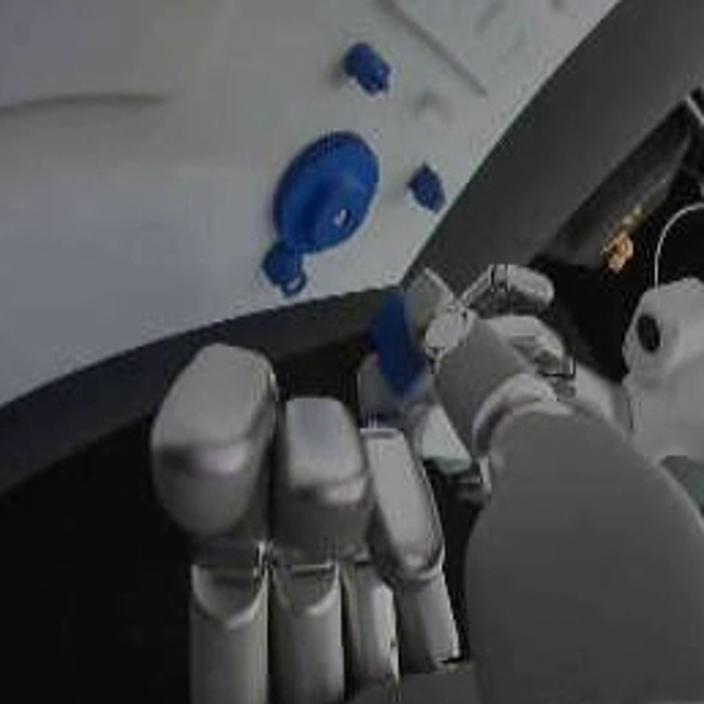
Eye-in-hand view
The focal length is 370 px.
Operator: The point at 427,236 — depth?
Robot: 0.330 m.
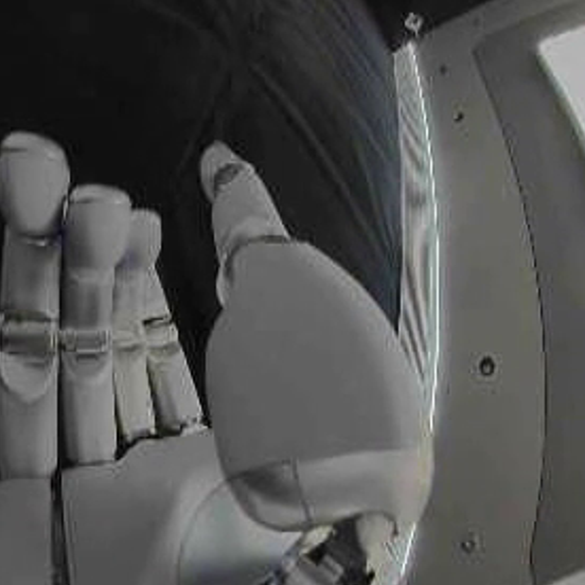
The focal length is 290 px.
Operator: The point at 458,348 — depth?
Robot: 1.479 m.
